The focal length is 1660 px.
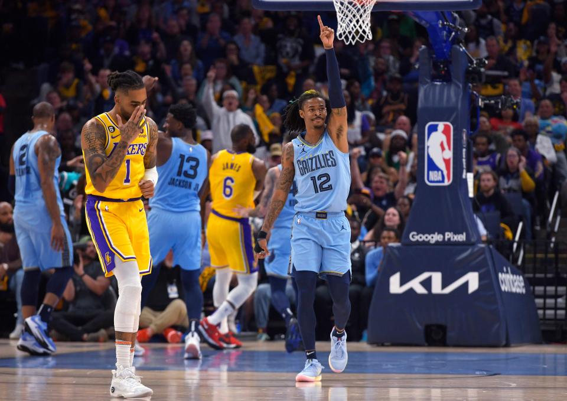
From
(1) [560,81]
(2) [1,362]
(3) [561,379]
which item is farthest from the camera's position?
(1) [560,81]

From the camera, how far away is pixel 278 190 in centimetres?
1402

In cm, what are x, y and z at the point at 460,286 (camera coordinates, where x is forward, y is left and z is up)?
(1931, -206, -100)

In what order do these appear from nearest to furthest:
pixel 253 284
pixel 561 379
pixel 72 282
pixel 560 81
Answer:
pixel 561 379 < pixel 253 284 < pixel 72 282 < pixel 560 81

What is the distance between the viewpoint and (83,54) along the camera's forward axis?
35.3 metres

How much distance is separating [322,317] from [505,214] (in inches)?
135

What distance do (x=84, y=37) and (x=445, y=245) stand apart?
17.9m

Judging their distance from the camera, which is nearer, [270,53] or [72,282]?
[72,282]

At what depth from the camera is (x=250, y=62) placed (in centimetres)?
3434

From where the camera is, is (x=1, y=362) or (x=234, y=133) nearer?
(x=1, y=362)

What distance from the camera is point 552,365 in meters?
15.3

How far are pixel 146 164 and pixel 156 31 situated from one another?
23376 millimetres

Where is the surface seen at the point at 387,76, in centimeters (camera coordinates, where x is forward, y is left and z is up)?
(3261, -203, 243)

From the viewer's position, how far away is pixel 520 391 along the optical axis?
1148 centimetres

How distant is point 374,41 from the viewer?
1371 inches

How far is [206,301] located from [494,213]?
4386 mm

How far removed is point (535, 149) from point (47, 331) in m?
11.2

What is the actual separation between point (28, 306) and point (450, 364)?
17.3 feet

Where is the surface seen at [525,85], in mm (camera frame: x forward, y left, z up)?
(31051, -4520, 2152)

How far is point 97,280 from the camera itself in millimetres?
22905

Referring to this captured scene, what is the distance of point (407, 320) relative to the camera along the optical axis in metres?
19.6

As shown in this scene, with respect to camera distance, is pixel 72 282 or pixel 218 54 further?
pixel 218 54

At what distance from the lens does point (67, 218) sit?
26694mm
